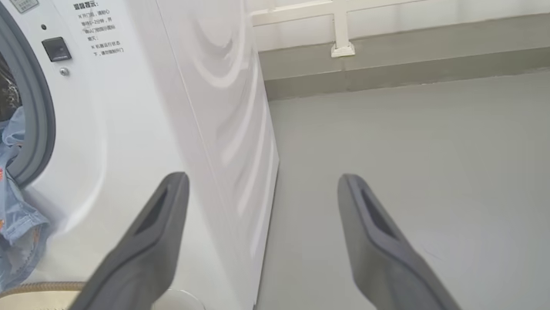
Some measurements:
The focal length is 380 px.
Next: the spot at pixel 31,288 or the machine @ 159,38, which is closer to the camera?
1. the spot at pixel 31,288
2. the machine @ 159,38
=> 2. the machine @ 159,38
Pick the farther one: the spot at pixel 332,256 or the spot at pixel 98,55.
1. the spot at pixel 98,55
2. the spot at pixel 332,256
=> 2. the spot at pixel 332,256
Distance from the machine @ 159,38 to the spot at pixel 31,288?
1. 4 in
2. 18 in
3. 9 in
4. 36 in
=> 2. 18 in
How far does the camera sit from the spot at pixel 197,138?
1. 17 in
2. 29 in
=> 1. 17 in
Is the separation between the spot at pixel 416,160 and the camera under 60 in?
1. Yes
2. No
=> 1. Yes
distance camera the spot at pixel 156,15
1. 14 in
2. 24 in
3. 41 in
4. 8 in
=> 1. 14 in
